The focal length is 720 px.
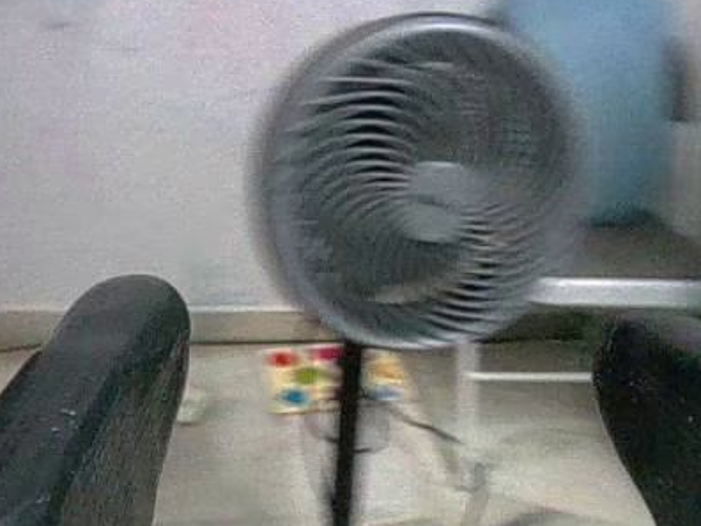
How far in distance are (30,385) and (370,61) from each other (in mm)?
455

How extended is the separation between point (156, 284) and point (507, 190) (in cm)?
49.4

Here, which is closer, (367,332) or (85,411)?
(85,411)

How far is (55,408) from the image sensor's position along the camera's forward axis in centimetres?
6.5

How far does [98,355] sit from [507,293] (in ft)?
1.77

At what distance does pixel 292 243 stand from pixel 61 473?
0.47m

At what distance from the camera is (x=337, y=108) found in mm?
499

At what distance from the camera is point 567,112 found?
54.9cm

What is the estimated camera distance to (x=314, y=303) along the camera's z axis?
0.54 metres

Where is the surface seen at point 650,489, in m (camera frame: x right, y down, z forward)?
(0.037, 0.028, 0.089)

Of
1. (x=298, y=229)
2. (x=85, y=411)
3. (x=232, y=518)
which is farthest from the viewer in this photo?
(x=232, y=518)

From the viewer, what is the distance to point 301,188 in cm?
51.3

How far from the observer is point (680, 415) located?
82 millimetres

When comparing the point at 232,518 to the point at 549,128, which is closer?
the point at 549,128

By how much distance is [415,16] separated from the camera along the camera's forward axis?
506mm

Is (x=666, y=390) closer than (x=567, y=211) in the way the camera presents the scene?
Yes

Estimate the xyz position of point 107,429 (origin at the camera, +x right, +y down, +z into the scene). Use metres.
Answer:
(-0.023, 0.016, 0.067)

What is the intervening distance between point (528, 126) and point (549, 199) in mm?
63

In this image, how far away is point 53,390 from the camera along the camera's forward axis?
68 mm

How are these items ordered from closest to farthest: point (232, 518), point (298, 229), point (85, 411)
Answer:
point (85, 411) < point (298, 229) < point (232, 518)

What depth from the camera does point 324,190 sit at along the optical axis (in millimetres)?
519

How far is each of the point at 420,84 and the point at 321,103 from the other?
7.4cm

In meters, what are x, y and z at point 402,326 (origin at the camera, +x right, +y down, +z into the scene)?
(0.041, 0.051, 0.576)
